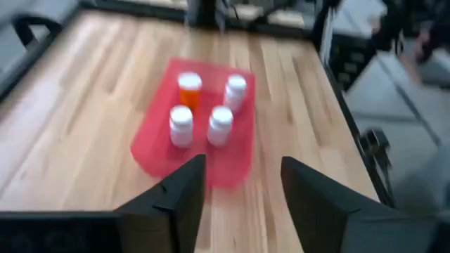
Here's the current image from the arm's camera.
the white bottle at <221, 119> span across:
1.5 inches.
depth to the black frame rail:
27.0 inches.
the white bottle at <221, 119> camera distance:
15.7 inches.
the white bottle at <221, 119> longest visible dimension:
3.0 inches.
